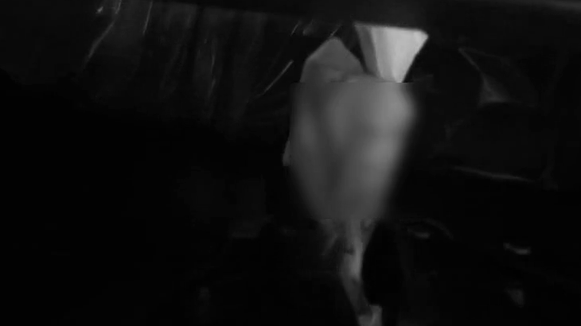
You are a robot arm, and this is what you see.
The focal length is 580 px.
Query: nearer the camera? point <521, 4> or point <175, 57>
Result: point <521, 4>
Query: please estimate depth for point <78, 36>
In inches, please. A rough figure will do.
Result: 13
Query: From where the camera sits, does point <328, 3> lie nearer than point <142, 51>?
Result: Yes
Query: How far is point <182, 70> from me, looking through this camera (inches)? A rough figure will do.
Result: 18
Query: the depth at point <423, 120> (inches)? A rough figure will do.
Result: 19
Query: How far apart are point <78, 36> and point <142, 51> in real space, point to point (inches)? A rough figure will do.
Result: 4
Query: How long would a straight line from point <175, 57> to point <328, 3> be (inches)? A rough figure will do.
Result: 15
